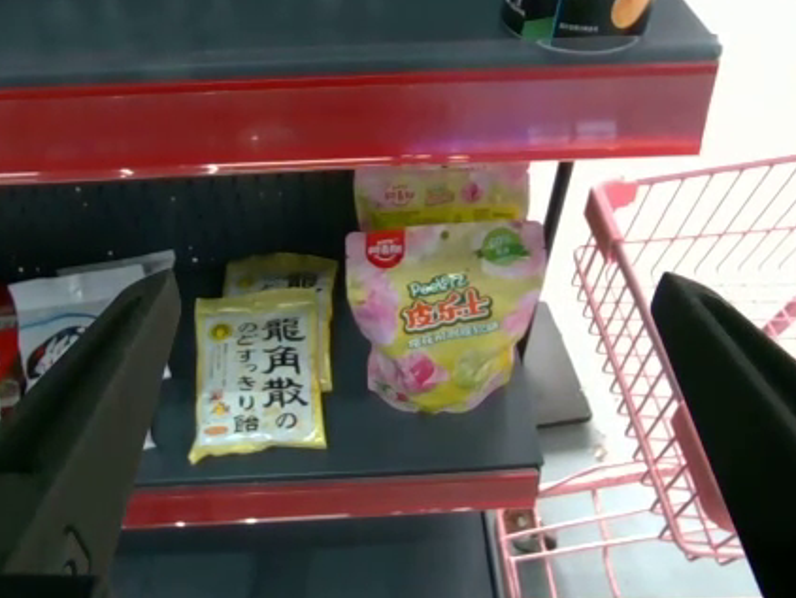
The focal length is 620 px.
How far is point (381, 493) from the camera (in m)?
0.605
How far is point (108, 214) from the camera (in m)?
0.712
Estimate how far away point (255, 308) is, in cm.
66.5
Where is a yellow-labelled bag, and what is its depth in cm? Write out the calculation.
Location: (257, 329)
Edge pixels: (196, 378), (315, 372)
Size in the image = sqrt((315 - 196)**2 + (378 - 372)**2) = 119 px
Physical size ~ 12.2 cm
Distance from the camera = focal length * physical size / size in the image = 620 * 12.2 / 119 = 63.6 cm
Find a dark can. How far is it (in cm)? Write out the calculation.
Location: (559, 4)
Edge pixels: (502, 6), (651, 6)
Size in the image = 651 - 502 = 149 px
Physical size ~ 6.1 cm
Distance from the camera = focal length * physical size / size in the image = 620 * 6.1 / 149 = 25.4 cm
